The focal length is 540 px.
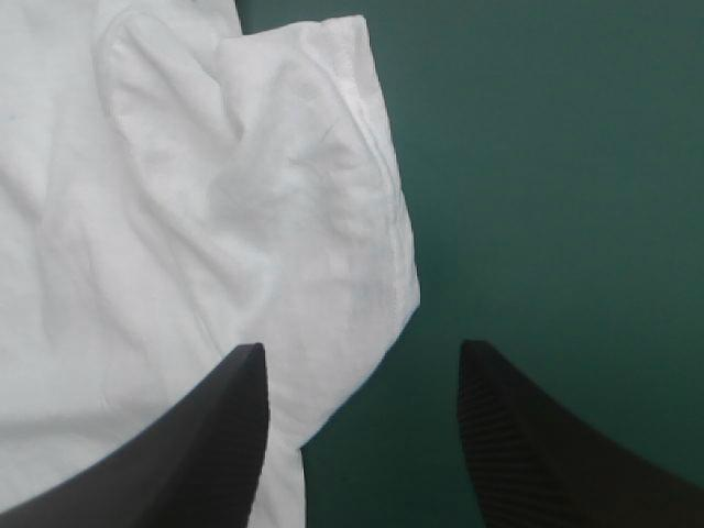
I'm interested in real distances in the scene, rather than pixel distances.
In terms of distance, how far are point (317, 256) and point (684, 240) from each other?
0.546ft

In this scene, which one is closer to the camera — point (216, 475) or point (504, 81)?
point (216, 475)

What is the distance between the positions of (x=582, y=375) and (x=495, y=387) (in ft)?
0.595

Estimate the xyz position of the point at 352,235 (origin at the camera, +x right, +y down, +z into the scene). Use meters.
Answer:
(0.001, -0.001, 0.252)

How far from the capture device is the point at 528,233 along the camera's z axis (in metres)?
0.250

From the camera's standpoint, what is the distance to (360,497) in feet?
0.858

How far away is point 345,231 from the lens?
252 mm

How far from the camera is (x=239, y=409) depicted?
0.319 ft

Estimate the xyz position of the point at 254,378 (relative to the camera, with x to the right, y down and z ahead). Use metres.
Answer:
(-0.019, 0.028, 0.108)

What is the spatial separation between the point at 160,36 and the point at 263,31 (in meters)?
0.047

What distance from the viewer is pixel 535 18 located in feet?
0.802

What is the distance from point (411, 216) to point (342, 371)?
8.0 cm

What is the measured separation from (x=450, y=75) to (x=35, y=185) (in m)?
0.197

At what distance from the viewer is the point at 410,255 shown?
0.827 feet

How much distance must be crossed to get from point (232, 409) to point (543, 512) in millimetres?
51

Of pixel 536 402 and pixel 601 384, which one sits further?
pixel 601 384

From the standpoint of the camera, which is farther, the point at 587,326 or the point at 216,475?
the point at 587,326

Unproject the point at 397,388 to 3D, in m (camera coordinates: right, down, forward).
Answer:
(0.022, 0.071, 0.257)

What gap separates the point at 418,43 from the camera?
0.247 m

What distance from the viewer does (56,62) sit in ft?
0.824

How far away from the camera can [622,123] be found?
246 millimetres
